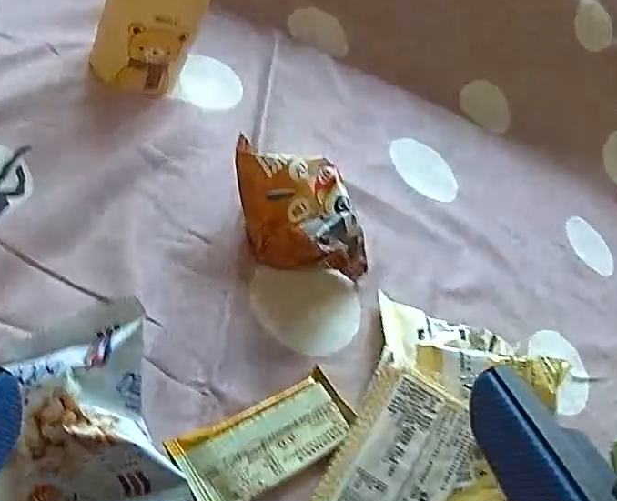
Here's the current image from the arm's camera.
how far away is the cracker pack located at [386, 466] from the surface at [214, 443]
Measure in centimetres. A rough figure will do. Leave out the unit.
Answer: 8
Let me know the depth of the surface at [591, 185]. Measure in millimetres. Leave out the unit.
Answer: 585
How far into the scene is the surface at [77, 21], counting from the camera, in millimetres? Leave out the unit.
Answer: 369
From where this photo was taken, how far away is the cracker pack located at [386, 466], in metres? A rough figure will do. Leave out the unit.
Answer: 0.24
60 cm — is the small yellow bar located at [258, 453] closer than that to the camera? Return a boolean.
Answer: True
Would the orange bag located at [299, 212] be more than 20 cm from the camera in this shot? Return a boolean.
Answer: True
